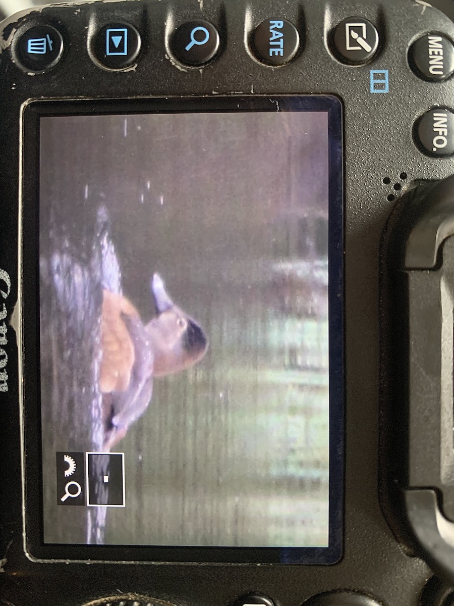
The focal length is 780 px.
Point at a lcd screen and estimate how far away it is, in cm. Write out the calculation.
Pixel: (190, 326)
Edges: (194, 111), (194, 558)
Size in the image = 558 - 111 = 447 px
Actual size: about 6.7 cm
Depth = focal length * actual size / size in the image = 780 * 6.7 / 447 = 11.7 cm
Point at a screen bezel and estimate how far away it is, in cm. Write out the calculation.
Pixel: (33, 331)
Edges: (171, 560), (175, 99)
Size in the image = sqrt((175 - 171)^2 + (560 - 99)^2) = 461 px
Actual size: about 7.0 cm
Depth = focal length * actual size / size in the image = 780 * 7.0 / 461 = 11.8 cm
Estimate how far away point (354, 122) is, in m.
0.117
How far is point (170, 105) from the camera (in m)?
0.118
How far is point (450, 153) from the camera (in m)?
0.116
